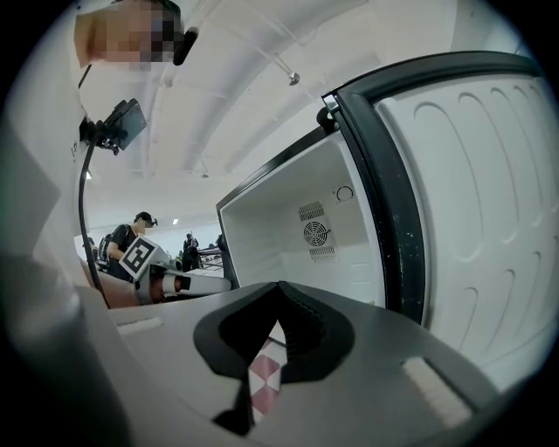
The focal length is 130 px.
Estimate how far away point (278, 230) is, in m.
0.54
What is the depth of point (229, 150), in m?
3.55
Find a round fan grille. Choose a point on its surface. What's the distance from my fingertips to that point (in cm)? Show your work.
Where the fingertips would meet: at (271, 282), depth ≈ 10.7 cm
Round fan grille: at (315, 233), depth ≈ 43.4 cm
Ahead = object depth − fingertip depth = 43.4 − 10.7 = 32.7 cm
Right of the fingertips ≈ 13.0 cm
Down from the fingertips ≈ -1.0 cm
Straight-line distance = √(ahead² + right² + down²) = √(32.7² + 13.0² + (-1.0)²) = 35.2 cm
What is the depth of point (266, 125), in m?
3.09
